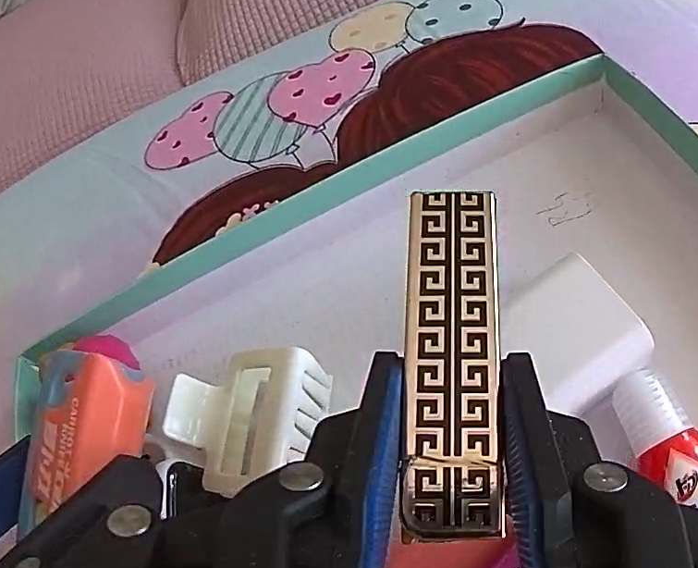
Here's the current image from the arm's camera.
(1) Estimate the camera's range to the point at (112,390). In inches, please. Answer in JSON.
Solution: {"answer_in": 5.5}
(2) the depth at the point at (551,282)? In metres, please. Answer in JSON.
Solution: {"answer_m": 0.164}
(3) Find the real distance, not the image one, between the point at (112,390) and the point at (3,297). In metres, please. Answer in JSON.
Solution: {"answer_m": 0.221}
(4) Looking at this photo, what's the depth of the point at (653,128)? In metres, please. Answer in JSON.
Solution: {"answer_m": 0.190}
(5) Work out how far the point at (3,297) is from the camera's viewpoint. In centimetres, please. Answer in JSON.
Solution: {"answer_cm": 30.1}
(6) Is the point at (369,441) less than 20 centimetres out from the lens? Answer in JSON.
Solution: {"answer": true}
